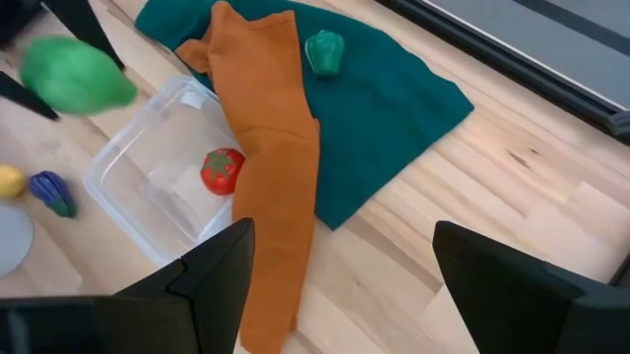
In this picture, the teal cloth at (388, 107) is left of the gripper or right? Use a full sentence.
To reach the teal cloth at (388, 107), the hand has to go right.
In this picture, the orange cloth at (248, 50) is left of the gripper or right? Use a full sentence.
To reach the orange cloth at (248, 50), the hand has to go left.
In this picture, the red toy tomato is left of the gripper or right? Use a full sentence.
To reach the red toy tomato, the hand has to go left.
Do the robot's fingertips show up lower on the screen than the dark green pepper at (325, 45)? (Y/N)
Y.
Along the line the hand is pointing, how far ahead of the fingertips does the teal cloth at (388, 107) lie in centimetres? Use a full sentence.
Moving straight along its axis, the tool tip reaches the level of the teal cloth at (388, 107) after 30.4 cm.
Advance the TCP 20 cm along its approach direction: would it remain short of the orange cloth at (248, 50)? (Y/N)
Y
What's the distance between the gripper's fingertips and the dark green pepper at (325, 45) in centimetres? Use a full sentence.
The separation between the fingertips and the dark green pepper at (325, 45) measures 33.1 cm.
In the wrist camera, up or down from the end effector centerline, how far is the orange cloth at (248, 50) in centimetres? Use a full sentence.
Aligning the fingers with the orange cloth at (248, 50), as seen in the wrist camera, takes a vertical move of 6.8 cm up.
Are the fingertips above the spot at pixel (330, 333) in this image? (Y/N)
Y.
